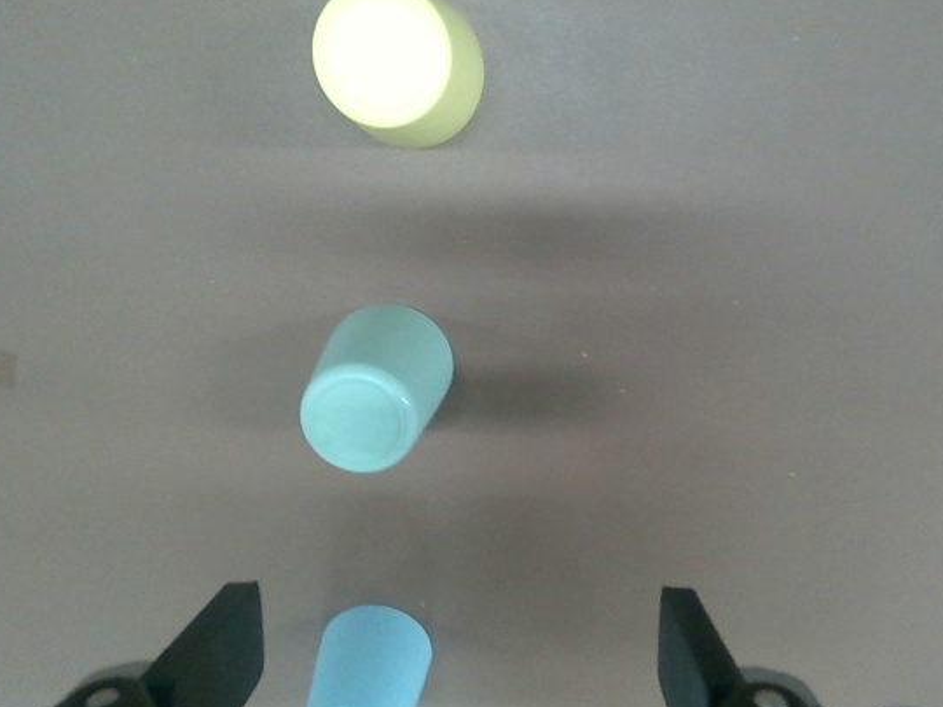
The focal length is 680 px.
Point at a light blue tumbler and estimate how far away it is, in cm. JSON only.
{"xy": [374, 655], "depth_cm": 42.1}
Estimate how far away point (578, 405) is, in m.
0.41
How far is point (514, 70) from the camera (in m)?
0.35
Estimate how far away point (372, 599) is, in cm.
45.3
